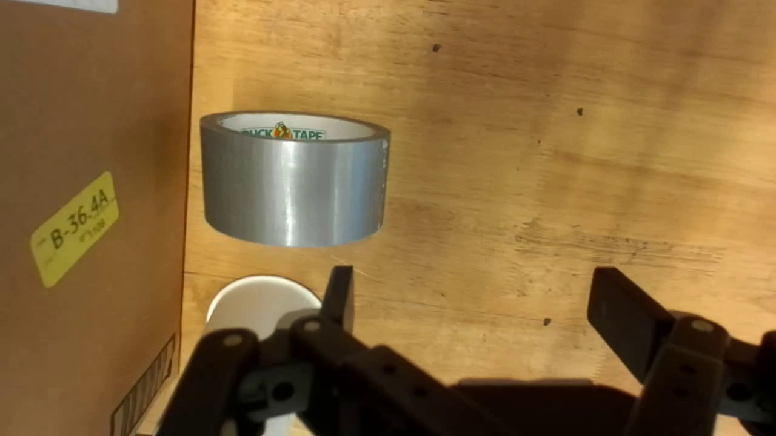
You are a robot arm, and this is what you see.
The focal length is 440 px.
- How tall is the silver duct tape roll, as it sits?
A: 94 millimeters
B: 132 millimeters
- A
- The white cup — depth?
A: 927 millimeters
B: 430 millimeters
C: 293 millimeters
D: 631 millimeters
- C
